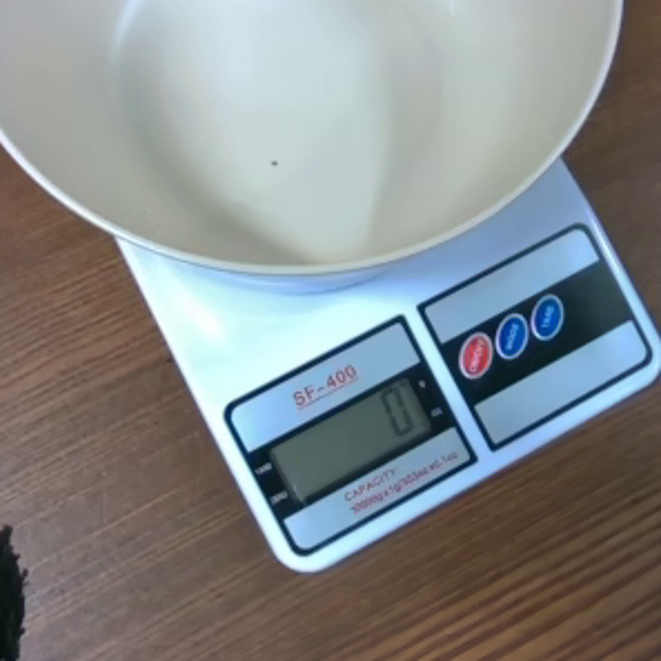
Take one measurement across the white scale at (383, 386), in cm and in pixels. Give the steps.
Real size: about 15.0 cm
Edge pixels: (205, 415), (595, 220)
Size in pixels = sqrt((595 - 205)^2 + (415 - 220)^2) = 436 px
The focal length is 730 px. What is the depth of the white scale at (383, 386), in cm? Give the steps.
Distance = focal length * real size / size in pixels = 730 * 15.0 / 436 = 25.1 cm
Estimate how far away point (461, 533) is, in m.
0.255
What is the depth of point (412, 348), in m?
0.244
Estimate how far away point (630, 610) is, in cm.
25.4
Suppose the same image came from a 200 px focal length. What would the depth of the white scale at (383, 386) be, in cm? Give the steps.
Distance = focal length * real size / size in pixels = 200 * 15.0 / 436 = 6.9 cm
